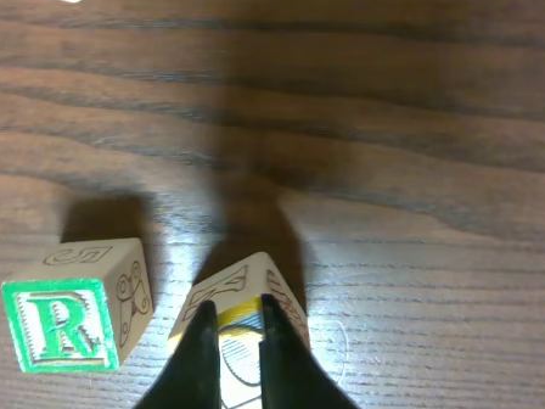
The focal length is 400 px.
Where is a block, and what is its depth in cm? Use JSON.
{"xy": [78, 297], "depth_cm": 10.3}
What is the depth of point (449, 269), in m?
0.119
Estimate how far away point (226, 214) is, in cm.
12.4
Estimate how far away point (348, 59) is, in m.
0.110
